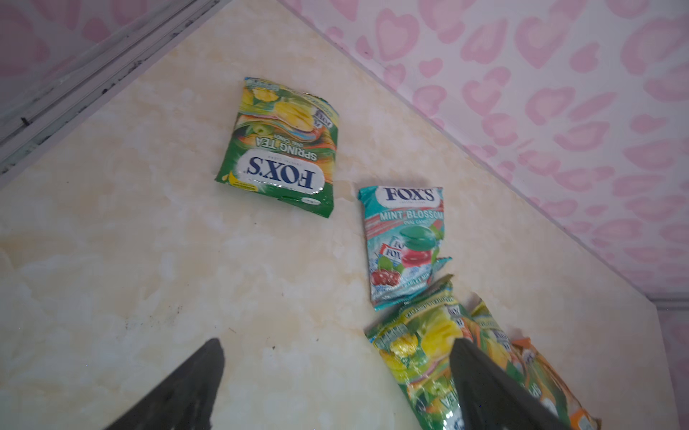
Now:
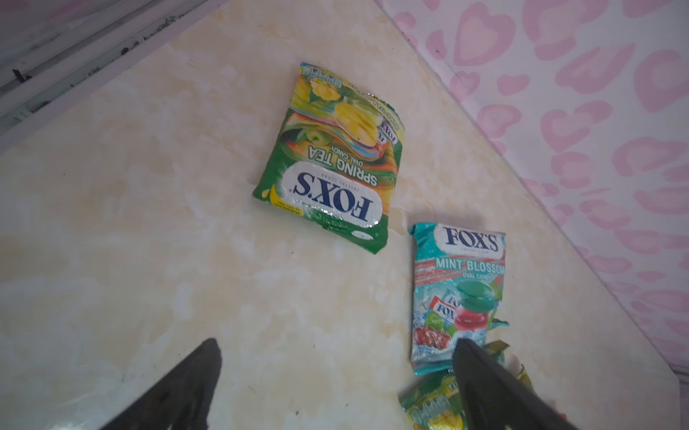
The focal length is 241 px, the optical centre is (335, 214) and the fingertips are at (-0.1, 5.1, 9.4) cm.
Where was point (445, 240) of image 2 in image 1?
[386, 197]
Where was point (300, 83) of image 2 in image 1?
[245, 92]
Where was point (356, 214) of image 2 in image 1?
[302, 184]
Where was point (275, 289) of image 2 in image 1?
[244, 252]
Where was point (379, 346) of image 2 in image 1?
[342, 291]
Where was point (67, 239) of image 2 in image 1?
[73, 228]
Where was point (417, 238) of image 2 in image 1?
[363, 201]
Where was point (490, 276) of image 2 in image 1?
[428, 220]
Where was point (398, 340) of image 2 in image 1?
[359, 286]
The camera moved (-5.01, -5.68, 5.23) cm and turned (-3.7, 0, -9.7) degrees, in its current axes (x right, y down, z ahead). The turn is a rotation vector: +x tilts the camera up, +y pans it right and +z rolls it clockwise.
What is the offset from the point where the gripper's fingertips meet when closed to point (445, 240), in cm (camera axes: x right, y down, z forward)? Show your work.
In image 1: (386, 197)
Lens distortion: small
Without the rotation = (386, 197) rotated by (3.7, 0, 9.7) degrees = (390, 190)
Disparity in x = 390 - 445 = -55 px
Pixels from centre = 390 - 335 = 55 px
Depth = (focal length * move right - pixels from centre * move ahead) / disparity = (241 * (-5.01) - 55 * 5.23) / (-55) = (-1207.41 - 287.65) / (-55) = -1495.06 / (-55) = 27.2 cm
Right of the camera ≈ 12.5 cm
Down from the camera ≈ 2.7 cm
From the fingertips = (right, down, depth) - fingertips = (12.5, 2.7, 27.2) - (-0.1, 5.1, 9.4) = (12.6, -2.4, 17.8) cm
Would closing now pinch that exact spot? no
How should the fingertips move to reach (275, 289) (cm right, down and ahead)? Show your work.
In image 1: (244, 252)
Lens distortion: small
Without the rotation = (244, 252) rotated by (3.7, 0, 9.7) degrees = (241, 221)
Disparity in y = 221 - 289 = -68 px
Pixels from centre = 221 - 214 = 7 px
Depth = (focal length * move down - pixels from centre * move ahead) / disparity = (241 * (-5.68) - 7 * 5.23) / (-68) = (-1368.88 - 36.61) / (-68) = -1405.49 / (-68) = 20.7 cm
Right of the camera ≈ -5.1 cm
Down from the camera ≈ 6.0 cm
From the fingertips = (right, down, depth) - fingertips = (-5.1, 6.0, 20.7) - (-0.1, 5.1, 9.4) = (-5.0, 0.9, 11.3) cm
Would closing now pinch that exact spot? no
